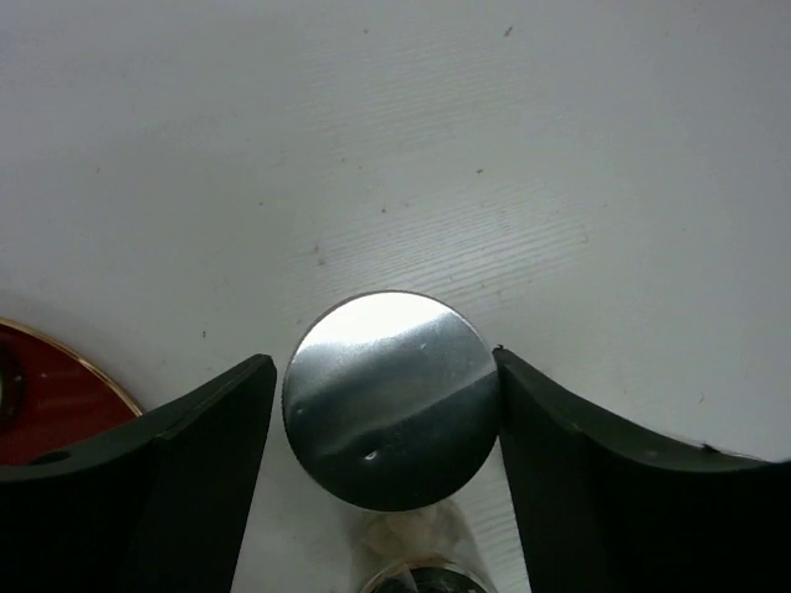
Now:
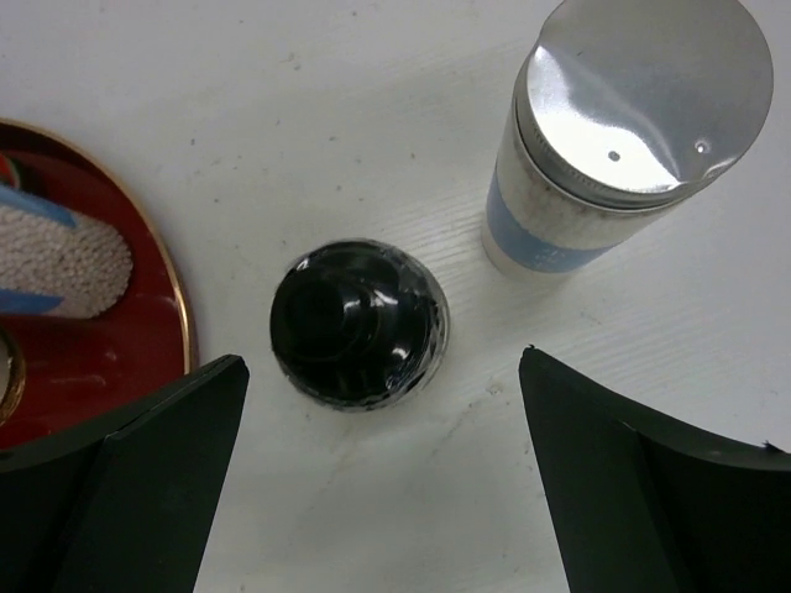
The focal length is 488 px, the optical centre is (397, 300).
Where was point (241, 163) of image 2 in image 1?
hidden
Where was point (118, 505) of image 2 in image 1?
on the gripper
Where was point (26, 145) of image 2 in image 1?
[7, 332]
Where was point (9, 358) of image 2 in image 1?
out of view
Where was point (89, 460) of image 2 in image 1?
on the gripper
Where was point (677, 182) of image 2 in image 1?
moved
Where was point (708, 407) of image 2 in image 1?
out of view
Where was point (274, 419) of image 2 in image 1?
out of view
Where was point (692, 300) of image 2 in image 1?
hidden
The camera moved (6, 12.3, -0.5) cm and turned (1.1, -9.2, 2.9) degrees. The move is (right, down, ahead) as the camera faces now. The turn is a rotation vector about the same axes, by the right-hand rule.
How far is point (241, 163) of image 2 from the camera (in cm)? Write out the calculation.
Same point in image 1: hidden, so can't triangulate
Estimated depth ≈ 28.3 cm
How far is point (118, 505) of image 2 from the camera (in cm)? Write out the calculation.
Same point in image 1: it moves with the camera, so can't triangulate
Estimated depth ≈ 8.2 cm
